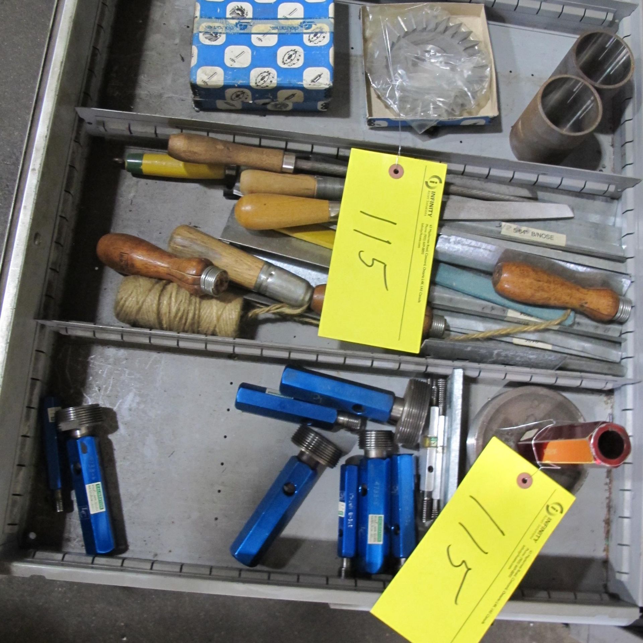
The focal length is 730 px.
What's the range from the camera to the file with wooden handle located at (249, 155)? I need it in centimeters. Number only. 60.6
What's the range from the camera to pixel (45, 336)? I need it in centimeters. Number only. 59.7
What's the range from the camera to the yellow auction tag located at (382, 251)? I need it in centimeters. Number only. 59.4
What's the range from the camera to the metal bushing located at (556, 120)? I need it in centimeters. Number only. 65.5
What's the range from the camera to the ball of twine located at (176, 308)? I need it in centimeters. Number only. 59.1
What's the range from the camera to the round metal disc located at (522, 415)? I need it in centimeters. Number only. 61.9
